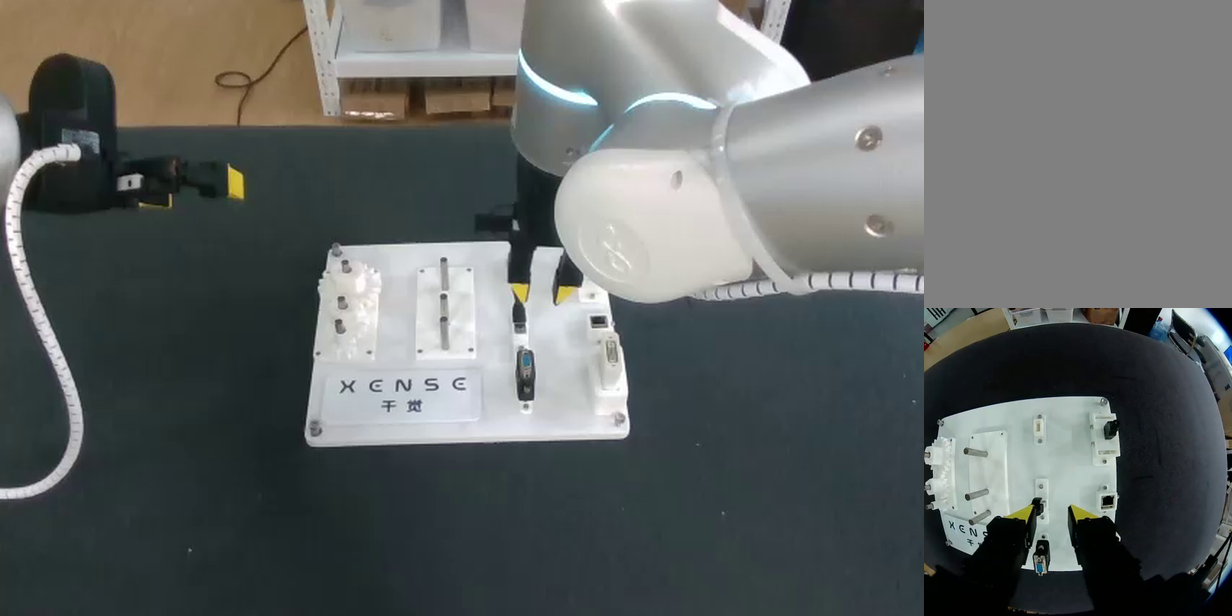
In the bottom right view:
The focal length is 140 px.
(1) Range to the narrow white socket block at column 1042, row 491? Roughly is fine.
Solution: ~158 millimeters
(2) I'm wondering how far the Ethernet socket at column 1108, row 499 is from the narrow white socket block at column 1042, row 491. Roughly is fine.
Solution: ~79 millimeters
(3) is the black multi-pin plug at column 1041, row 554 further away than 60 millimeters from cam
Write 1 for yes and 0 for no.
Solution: 1
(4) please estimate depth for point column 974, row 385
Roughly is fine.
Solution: ~161 millimeters
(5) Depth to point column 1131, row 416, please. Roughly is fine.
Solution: ~185 millimeters
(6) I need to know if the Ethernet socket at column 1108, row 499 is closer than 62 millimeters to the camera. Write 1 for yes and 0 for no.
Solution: 0
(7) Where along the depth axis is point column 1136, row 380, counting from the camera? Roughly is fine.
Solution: ~190 millimeters
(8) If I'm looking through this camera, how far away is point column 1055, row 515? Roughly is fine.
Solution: ~161 millimeters
